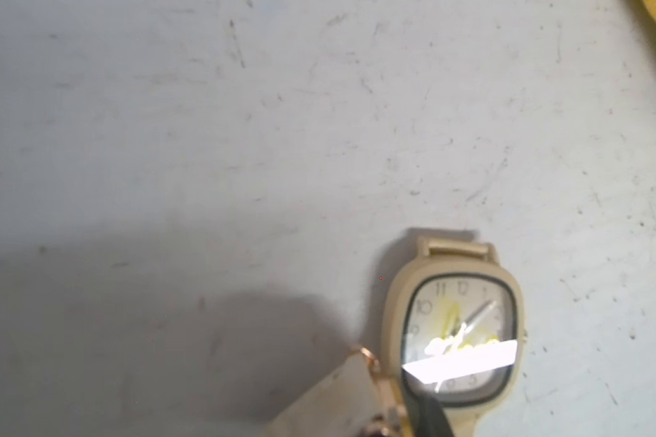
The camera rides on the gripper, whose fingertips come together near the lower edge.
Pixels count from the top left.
axial distance tip to the watch near (456, 340) (cm) ... 0.9
the watch near (456, 340) sideways distance from gripper (cm) ... 1.6 right
Camera frame vertical offset sign from the gripper axis for the watch near (456, 340) ... up
